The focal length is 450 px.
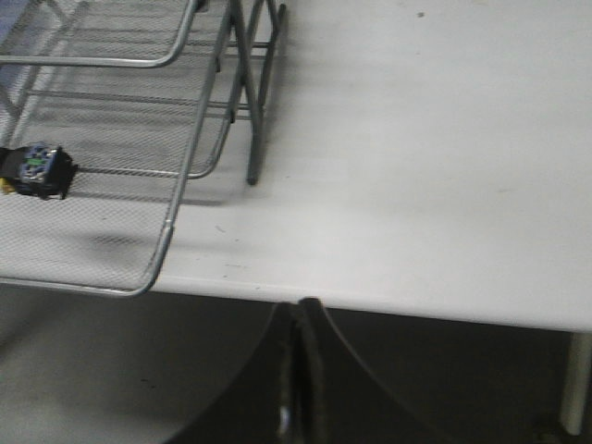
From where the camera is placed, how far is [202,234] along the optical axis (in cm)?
43.6

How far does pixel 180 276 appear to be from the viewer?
415 millimetres

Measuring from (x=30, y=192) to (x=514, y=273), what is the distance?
1.291 ft

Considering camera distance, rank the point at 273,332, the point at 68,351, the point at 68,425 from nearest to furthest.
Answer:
the point at 273,332
the point at 68,425
the point at 68,351

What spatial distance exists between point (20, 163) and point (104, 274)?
0.130 m

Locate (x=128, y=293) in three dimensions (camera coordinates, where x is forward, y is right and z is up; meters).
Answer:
(0.302, -0.109, -0.054)

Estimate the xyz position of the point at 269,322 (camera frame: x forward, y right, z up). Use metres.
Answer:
(0.100, -0.005, -0.024)

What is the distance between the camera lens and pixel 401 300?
38.6 centimetres

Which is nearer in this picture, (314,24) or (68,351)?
(314,24)

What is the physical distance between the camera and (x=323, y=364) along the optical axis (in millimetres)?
82

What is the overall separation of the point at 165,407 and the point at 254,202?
71.7cm

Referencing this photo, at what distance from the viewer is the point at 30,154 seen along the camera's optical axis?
0.338 metres

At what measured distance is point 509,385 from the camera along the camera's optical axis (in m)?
0.924

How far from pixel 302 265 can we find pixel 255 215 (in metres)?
0.070

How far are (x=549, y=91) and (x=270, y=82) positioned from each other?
1.000 ft

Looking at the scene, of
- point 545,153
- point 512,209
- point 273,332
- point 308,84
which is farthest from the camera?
point 308,84

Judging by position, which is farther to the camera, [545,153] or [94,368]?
[94,368]

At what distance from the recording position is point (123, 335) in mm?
1068

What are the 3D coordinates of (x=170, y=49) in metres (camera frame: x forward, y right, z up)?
(0.321, -0.086, 0.113)

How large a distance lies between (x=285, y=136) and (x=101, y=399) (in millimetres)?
812

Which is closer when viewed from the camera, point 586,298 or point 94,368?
point 586,298

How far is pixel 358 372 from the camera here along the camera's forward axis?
3.12 inches

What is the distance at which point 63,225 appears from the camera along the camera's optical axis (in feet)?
1.489
